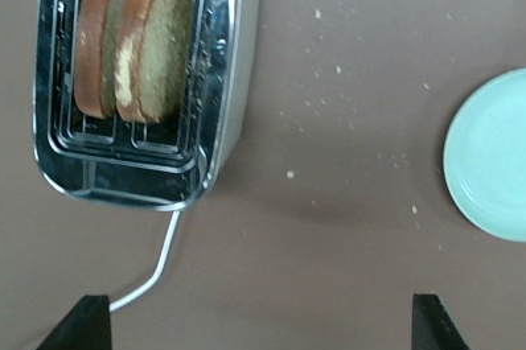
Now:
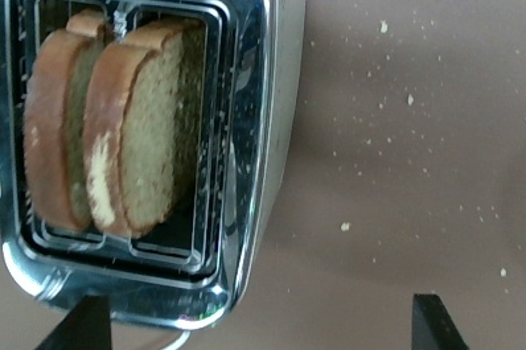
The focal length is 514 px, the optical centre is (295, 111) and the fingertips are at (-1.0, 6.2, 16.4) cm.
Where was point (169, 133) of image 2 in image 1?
[165, 56]
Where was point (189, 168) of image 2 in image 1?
[175, 92]
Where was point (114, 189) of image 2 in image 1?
[134, 75]
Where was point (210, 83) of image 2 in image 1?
[196, 20]
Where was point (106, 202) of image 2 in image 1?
[127, 85]
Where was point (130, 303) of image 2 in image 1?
[130, 186]
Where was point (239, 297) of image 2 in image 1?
[210, 183]
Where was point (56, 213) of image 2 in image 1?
[89, 97]
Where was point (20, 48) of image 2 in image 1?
out of view
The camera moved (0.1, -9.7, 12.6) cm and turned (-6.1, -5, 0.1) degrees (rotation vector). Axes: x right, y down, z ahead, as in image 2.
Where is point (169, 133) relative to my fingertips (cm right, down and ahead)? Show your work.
Same point in image 1: (165, 56)
Lens distortion: small
Corrected for the turn = (165, 56) rotated by (6.1, 5, -0.1) degrees = (210, 1)
Shift in y = 1 - 133 = -132 px
Pixels from centre = 1 - 111 = -110 px
Depth = (focal length · move down - pixels from centre · move ahead) / shift = (514 · (-9.7) - (-110) · 12.6) / (-132) = (-4985.8 - (-1386)) / (-132) = -3599.8 / (-132) = 27.3 cm
Right of the camera = (x - centre x) · depth / focal length = (169 - 295) · 27.3 / 514 = -6.7 cm
Down from the camera = (y - centre y) · depth / focal length = (133 - 111) · 27.3 / 514 = 1.2 cm
Offset = (right, down, depth) - fingertips = (-6.7, 1.2, 27.3) - (-1.0, 6.2, 16.4) = (-5.7, -5.0, 10.9) cm
Between the fingers? no
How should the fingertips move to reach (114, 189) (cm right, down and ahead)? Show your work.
Same point in image 1: (134, 75)
Lens distortion: small
Corrected for the turn = (134, 75) rotated by (6.1, 5, -0.1) degrees = (180, 21)
Shift in y = 21 - 189 = -168 px
Pixels from centre = 21 - 111 = -90 px
Depth = (focal length · move down - pixels from centre · move ahead) / shift = (514 · (-9.7) - (-90) · 12.6) / (-168) = (-4985.8 - (-1134)) / (-168) = -3851.8 / (-168) = 22.9 cm
Right of the camera = (x - centre x) · depth / focal length = (114 - 295) · 22.9 / 514 = -8.1 cm
Down from the camera = (y - centre y) · depth / focal length = (189 - 111) · 22.9 / 514 = 3.5 cm
Offset = (right, down, depth) - fingertips = (-8.1, 3.5, 22.9) - (-1.0, 6.2, 16.4) = (-7.1, -2.7, 6.5) cm
Between the fingers? no
